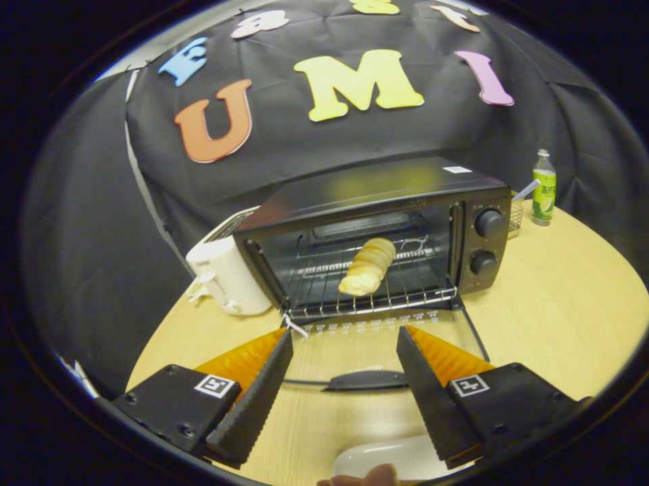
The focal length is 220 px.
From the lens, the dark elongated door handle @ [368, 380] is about 6.4 in away.
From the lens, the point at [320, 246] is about 16.6 in away.
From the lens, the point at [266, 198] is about 24.5 in away.
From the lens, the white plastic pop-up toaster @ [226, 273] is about 11.9 in away.
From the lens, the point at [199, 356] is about 11.2 in away.
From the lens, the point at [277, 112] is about 20.1 in away.
